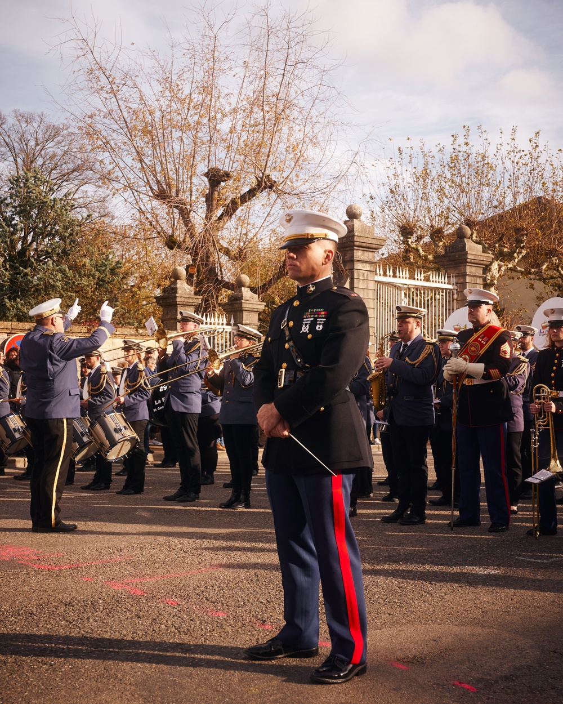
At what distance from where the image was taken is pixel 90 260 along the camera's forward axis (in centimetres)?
2712

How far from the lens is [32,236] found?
89.2 feet

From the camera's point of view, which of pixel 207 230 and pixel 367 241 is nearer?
pixel 367 241

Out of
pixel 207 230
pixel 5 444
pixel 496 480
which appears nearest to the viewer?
pixel 496 480

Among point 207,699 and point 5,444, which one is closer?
point 207,699

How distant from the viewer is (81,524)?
7.15 m

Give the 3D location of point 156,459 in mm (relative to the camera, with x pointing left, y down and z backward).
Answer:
(2416, 2069, -14305)

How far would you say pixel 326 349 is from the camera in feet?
11.5

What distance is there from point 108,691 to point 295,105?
1882 centimetres

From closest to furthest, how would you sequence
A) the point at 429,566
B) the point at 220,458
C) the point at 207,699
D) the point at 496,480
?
the point at 207,699 < the point at 429,566 < the point at 496,480 < the point at 220,458

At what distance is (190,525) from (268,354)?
3711 millimetres

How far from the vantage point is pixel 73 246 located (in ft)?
88.7

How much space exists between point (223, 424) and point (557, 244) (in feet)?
82.9

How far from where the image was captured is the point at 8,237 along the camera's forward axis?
85.0 ft

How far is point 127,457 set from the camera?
31.3ft

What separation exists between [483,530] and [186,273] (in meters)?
14.3

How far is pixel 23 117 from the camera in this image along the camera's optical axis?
33.9 m

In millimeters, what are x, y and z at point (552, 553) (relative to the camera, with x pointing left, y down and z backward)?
(-2160, 1607, -5922)

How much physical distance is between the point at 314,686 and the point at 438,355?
478cm

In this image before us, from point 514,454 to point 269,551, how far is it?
3.95m

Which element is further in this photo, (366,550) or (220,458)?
(220,458)

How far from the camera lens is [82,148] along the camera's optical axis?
20.5 meters

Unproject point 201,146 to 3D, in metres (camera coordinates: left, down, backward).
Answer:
(2.19, -5.62, -20.27)
